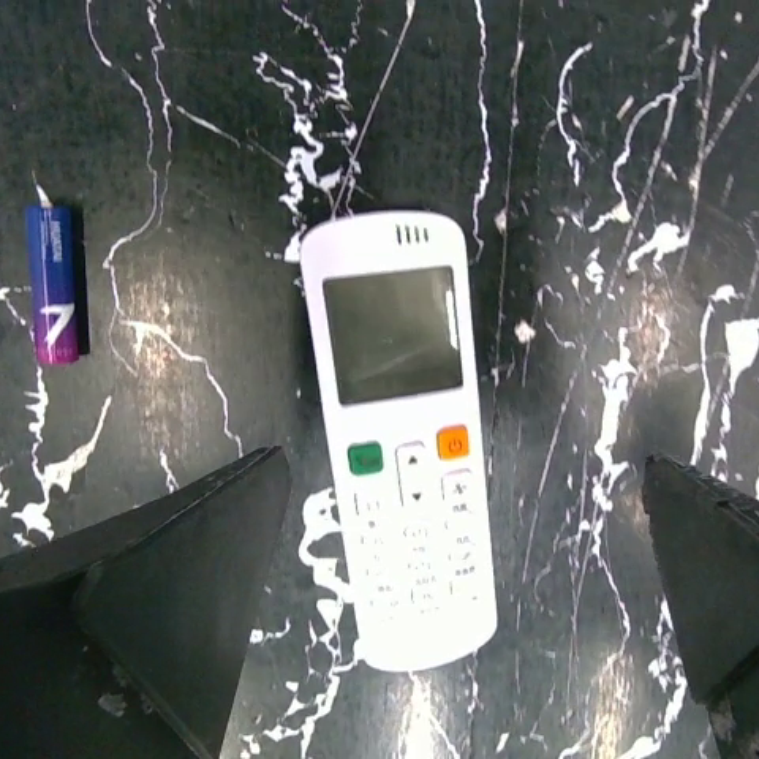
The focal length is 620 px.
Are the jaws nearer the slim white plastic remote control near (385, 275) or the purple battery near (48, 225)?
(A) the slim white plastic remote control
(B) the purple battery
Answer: A
